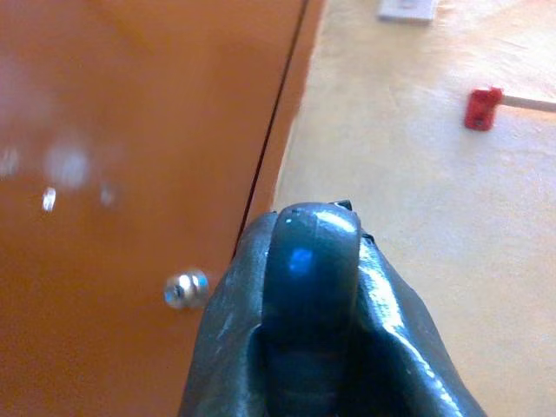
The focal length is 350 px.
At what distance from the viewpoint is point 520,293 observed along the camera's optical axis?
1.588 feet

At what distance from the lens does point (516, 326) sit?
0.48 meters

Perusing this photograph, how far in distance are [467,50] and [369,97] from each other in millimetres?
171

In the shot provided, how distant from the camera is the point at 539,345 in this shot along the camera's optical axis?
46.8 centimetres

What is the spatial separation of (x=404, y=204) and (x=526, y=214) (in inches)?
6.57

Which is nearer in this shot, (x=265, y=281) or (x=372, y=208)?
(x=265, y=281)

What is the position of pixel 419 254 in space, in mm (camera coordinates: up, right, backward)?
(-76, 206, -515)

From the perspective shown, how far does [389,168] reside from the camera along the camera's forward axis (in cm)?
54.7

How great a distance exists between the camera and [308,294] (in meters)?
0.06

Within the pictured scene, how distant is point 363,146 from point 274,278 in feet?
1.74

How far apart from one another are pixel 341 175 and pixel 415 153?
0.388ft

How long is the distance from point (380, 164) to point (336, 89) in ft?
0.49

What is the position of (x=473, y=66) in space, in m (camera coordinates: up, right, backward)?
(0.217, 0.310, -0.558)

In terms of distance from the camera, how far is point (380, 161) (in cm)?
55.2

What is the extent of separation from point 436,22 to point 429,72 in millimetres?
93

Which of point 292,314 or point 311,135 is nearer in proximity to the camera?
point 292,314

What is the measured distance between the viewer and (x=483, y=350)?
479 mm

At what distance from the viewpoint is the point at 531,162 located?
1.689 ft

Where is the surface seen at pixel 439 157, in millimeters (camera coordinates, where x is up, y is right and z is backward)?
(70, 246, -539)

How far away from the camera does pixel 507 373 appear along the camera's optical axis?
18.46 inches

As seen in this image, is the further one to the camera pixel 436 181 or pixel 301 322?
pixel 436 181
